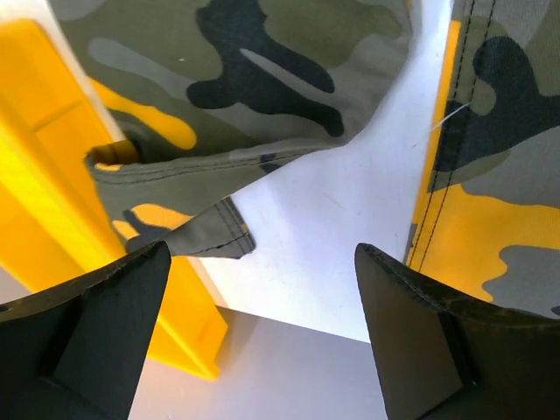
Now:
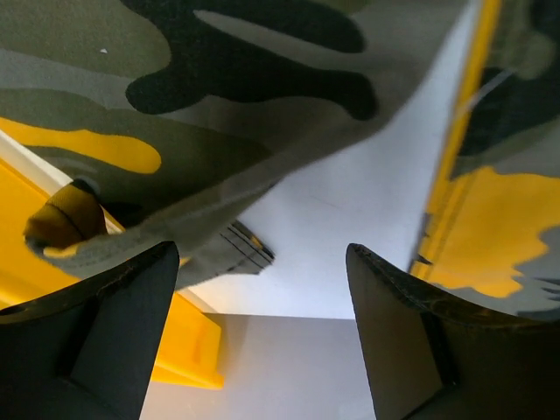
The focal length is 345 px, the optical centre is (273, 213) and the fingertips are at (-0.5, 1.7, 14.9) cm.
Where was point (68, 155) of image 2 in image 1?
[135, 122]
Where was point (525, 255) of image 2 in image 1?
[490, 273]
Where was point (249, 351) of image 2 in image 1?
[250, 350]
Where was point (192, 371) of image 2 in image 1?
[194, 349]
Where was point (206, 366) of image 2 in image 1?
[206, 351]
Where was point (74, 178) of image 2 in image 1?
[132, 139]
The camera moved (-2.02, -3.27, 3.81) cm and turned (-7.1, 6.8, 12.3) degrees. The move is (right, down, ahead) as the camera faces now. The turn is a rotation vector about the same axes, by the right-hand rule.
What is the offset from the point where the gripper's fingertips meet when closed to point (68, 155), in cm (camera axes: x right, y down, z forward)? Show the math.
Same point in image 1: (135, 122)
Lens distortion: small
With the camera's turn undone = (135, 122) rotated by (7.1, -6.8, -12.3) degrees = (56, 108)
Parallax in y = 108 − 155 = -47 px
Pixels from centre = 108 − 213 = -105 px
Depth = (focal length × move down − pixels from centre × move ahead) / parallax = (345 × (-3.27) − (-105) × 3.81) / (-47) = (-1128.15 − (-400.05)) / (-47) = -728.1 / (-47) = 15.5 cm
Right of the camera = (x − centre x) × depth / focal length = (68 − 273) × 15.5 / 345 = -9.2 cm
Down from the camera = (y − centre y) × depth / focal length = (155 − 213) × 15.5 / 345 = -2.6 cm
From the fingertips = (right, down, depth) − fingertips = (-9.2, -2.6, 15.5) − (-0.5, 1.7, 14.9) = (-8.7, -4.3, 0.6) cm
Would closing now pinch that exact spot? no
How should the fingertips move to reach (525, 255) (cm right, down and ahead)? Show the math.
Same point in image 1: (490, 273)
Lens distortion: small
With the camera's turn undone = (490, 273) rotated by (7.1, -6.8, -12.3) degrees = (439, 188)
Parallax in x = 439 − 525 = -86 px
Pixels from centre = 439 − 273 = 166 px
Depth = (focal length × move right − pixels from centre × move ahead) / parallax = (345 × (-2.02) − 166 × 3.81) / (-86) = (-696.9 − 632.46) / (-86) = -1329.36 / (-86) = 15.5 cm
Right of the camera ≈ 11.5 cm
Down from the camera ≈ 1.9 cm
From the fingertips = (right, down, depth) − fingertips = (11.5, 1.9, 15.5) − (-0.5, 1.7, 14.9) = (12.0, 0.2, 0.6) cm
Would closing now pinch that exact spot? no
